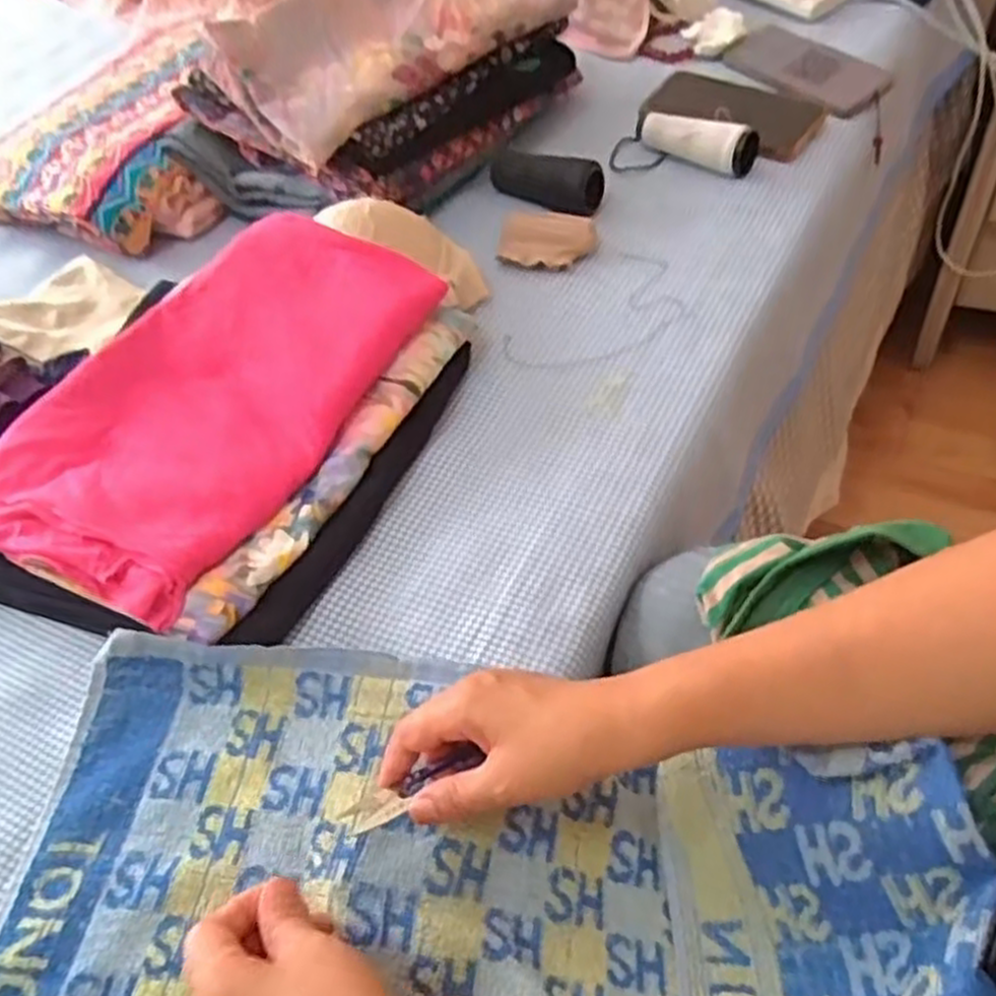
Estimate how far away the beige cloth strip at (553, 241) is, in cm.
66.4
